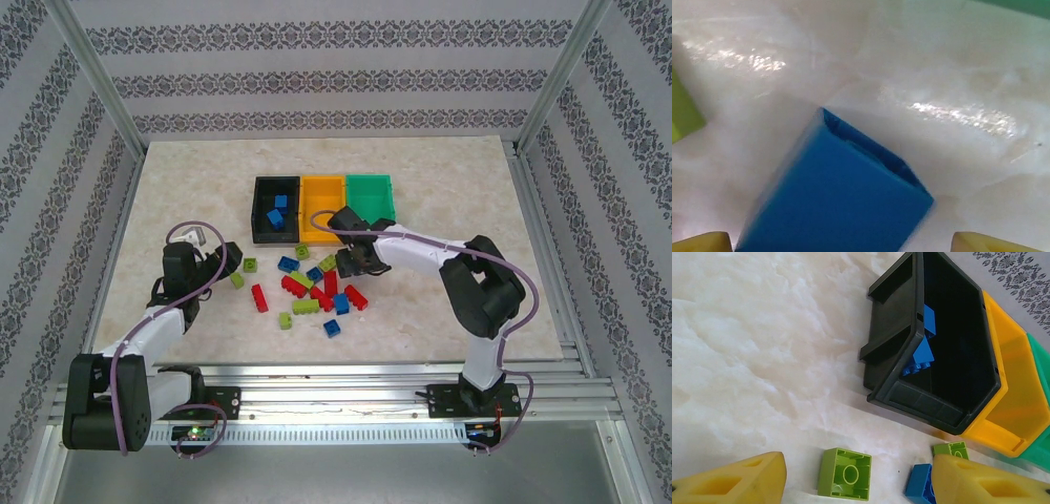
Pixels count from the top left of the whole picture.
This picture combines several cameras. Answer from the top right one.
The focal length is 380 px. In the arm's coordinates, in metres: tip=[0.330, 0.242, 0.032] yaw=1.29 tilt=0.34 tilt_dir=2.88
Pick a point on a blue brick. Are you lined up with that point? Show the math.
Blue brick: at (837, 224)
Where the gripper would land: (841, 251)
Gap right in the image: about -0.001 m
Gap up in the image: about 0.012 m
Image right, in the arm's axes = (cos(yaw), sin(yaw)) = (cos(1.29), sin(1.29)) = (0.277, 0.961)
Image up, in the arm's axes = (-sin(yaw), cos(yaw)) = (-0.961, 0.277)
Move = gap right * image right + gap up * image up = -0.001 * (0.277, 0.961) + 0.012 * (-0.961, 0.277) = (-0.012, 0.002) m
Goal = tip + move = (0.330, 0.242) + (-0.012, 0.002) = (0.318, 0.244) m
Length of the move = sqrt((-0.012)^2 + 0.002^2) = 0.012 m
Lined up (within 0.02 m)? 0.012 < 0.02, so yes
